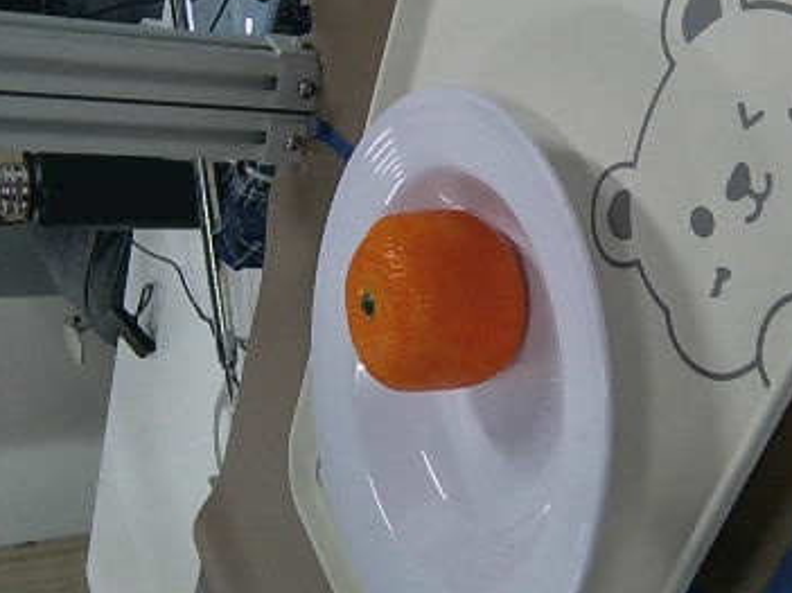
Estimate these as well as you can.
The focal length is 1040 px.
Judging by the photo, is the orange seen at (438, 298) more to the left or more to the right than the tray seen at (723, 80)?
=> left
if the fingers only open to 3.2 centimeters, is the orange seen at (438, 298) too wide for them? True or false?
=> True.
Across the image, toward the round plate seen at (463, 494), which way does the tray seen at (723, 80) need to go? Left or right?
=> left
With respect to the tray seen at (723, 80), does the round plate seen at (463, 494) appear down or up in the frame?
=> down
